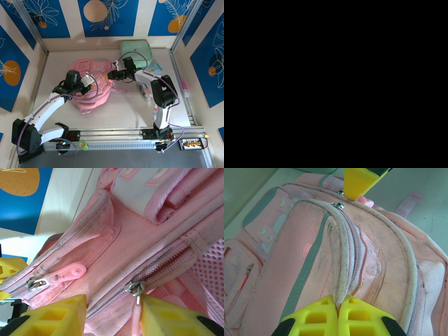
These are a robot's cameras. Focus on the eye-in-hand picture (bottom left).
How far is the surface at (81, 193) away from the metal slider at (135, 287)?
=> roughly 61 cm
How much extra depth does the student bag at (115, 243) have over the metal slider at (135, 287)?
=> About 2 cm further away.
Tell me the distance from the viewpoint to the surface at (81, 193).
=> The camera is 60 cm from the surface at (81, 193).
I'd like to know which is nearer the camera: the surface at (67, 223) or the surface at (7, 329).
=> The surface at (7, 329) sits closer.
